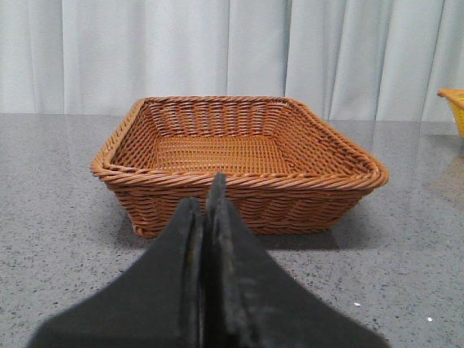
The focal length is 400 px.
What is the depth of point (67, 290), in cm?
27.5
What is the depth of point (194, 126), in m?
0.615
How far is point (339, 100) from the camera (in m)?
0.803
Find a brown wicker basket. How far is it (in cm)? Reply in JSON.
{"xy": [295, 181], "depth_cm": 29.9}
